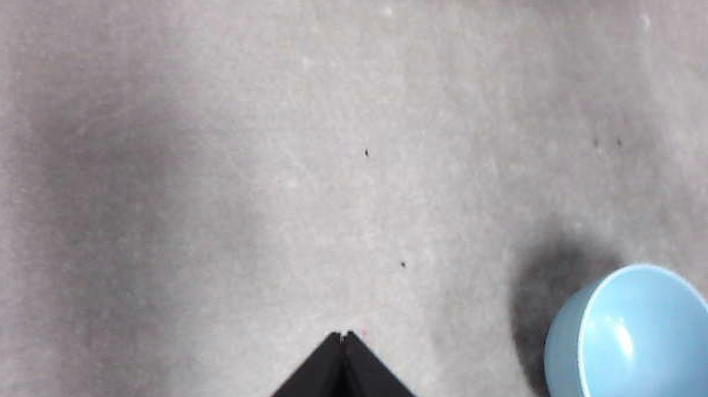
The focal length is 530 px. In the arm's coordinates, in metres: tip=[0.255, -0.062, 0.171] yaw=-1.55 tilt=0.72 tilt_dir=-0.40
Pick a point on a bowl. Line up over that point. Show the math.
Bowl: pixel (626, 351)
Going straight down, the gripper lands at: (236, 388)
Error right in the picture ≈ 0.266 m
Error up in the picture ≈ 0.024 m
Picture right, in the arm's axes = (cos(yaw), sin(yaw)) = (cos(-1.55), sin(-1.55)) = (0.021, -1.000)
Picture up, in the arm's axes = (-sin(yaw), cos(yaw)) = (1.000, 0.021)
Move = error right * picture right + error up * picture up = 0.266 * (0.021, -1.000) + 0.024 * (1.000, 0.021) = (0.030, -0.265) m
Target = tip + move = (0.255, -0.062) + (0.030, -0.265) = (0.285, -0.327) m
Length of the move = sqrt(0.030^2 + (-0.265)^2) = 0.267 m
Lined up to begin with (within 0.02 m)? 0.267 >= 0.02, so no
